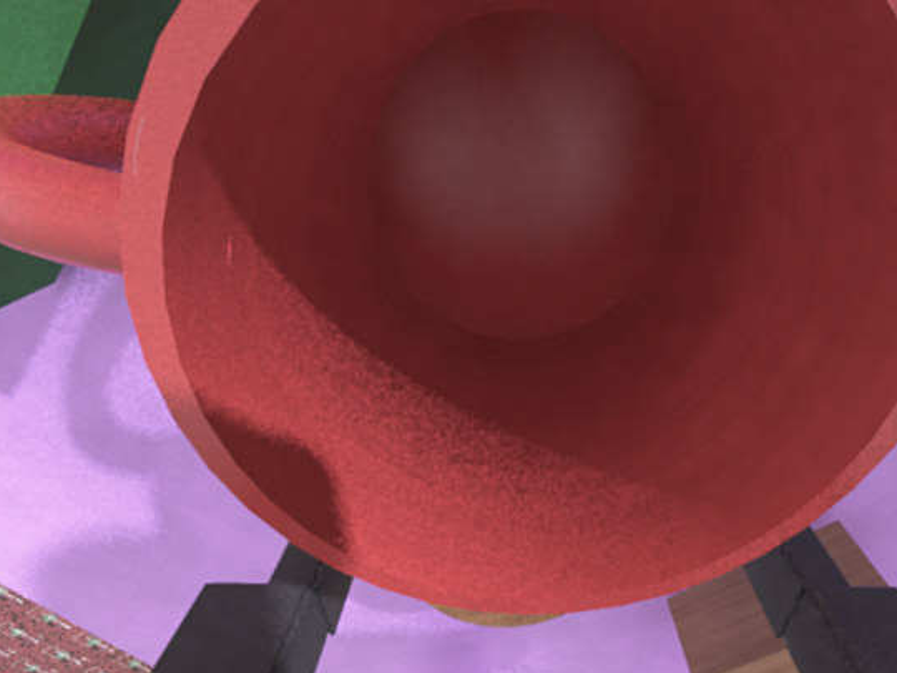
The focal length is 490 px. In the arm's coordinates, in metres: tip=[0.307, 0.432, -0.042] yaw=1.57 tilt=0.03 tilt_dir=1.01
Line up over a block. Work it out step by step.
Block: at (743, 635)
Where the gripper would land: (541, 449)
Error right in the image ≈ 0.070 m
Error up in the image ≈ -0.063 m
Image right, in the arm's axes = (cos(yaw), sin(yaw)) = (cos(1.57), sin(1.57)) = (0.001, 1.000)
Image up, in the arm's axes = (-sin(yaw), cos(yaw)) = (-1.000, 0.001)
Move = error right · image right + error up · image up = 0.070 · (0.001, 1.000) + (-0.063) · (-1.000, 0.001) = (0.063, 0.070) m
New position = tip + move = (0.307, 0.432) + (0.063, 0.070) = (0.370, 0.502) m
Distance to move = √(0.063² + 0.070²) = 0.094 m
Lined up to begin with (within 0.02 m)? 0.094 ≥ 0.02, so no
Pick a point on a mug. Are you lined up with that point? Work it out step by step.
Mug: at (530, 268)
Where the gripper would land: (541, 449)
Error right in the image ≈ -0.005 m
Error up in the image ≈ 0.059 m
Image right, in the arm's axes = (cos(yaw), sin(yaw)) = (cos(1.57), sin(1.57)) = (0.001, 1.000)
Image up, in the arm's axes = (-sin(yaw), cos(yaw)) = (-1.000, 0.001)
Move = error right · image right + error up · image up = -0.005 · (0.001, 1.000) + 0.059 · (-1.000, 0.001) = (-0.059, -0.005) m
New position = tip + move = (0.307, 0.432) + (-0.059, -0.005) = (0.248, 0.427) m
Distance to move = √((-0.059)² + (-0.005)²) = 0.059 m
Lined up (within 0.02 m)? 0.059 ≥ 0.02, so no
